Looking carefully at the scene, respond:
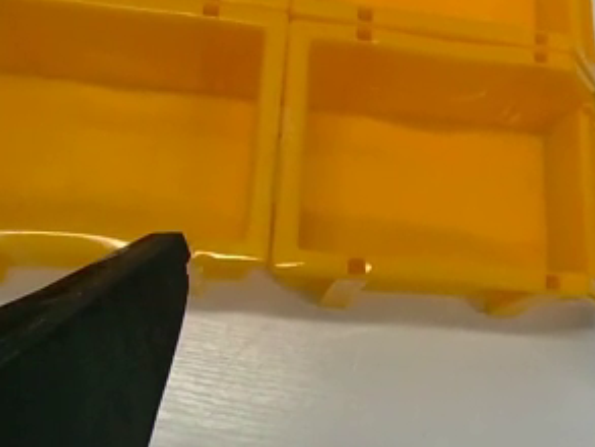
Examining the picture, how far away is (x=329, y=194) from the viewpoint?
1.387ft

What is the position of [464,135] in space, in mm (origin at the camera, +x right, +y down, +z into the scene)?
(93, -49, 439)

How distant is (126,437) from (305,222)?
29.0 centimetres

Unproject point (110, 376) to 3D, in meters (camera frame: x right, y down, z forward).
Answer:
(-0.026, 0.022, 0.123)

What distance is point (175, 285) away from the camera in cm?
15.1

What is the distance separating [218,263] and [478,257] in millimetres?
153

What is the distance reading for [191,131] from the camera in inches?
16.82

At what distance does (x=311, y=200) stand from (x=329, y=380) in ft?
0.302

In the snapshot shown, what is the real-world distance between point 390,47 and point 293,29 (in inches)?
1.80

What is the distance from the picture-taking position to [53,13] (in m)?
0.367

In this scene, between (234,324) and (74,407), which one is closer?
(74,407)

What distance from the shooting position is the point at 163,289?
0.144 m

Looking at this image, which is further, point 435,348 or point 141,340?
point 435,348

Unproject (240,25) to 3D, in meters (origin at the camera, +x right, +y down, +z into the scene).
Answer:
(-0.025, -0.089, 0.362)

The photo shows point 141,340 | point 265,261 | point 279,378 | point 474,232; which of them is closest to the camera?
point 141,340

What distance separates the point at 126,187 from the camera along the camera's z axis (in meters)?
0.416

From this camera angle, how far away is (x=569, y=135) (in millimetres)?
410

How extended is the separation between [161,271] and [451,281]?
217mm

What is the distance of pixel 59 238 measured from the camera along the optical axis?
1.107 feet

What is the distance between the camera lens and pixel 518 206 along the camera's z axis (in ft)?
1.414

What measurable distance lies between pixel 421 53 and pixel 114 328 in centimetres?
27.6

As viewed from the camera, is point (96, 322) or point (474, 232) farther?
point (474, 232)

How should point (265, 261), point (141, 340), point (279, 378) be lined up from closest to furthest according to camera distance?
point (141, 340), point (265, 261), point (279, 378)
